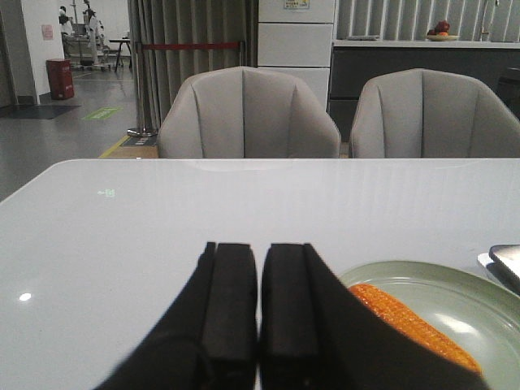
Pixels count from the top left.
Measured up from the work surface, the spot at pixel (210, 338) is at 21.2 cm.
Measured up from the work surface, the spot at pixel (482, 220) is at 0.0 cm.
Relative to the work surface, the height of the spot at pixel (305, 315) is 21.0 cm.
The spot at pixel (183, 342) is 21.4 cm above the work surface.
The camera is 26.7 cm above the work surface.
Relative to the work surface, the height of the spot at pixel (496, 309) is 1.8 cm.
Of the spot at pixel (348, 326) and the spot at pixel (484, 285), the spot at pixel (484, 285) is lower.
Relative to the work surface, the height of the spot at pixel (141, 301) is 0.0 cm.
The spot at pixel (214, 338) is 21.2 cm above the work surface.
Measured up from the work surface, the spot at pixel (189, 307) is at 21.3 cm.
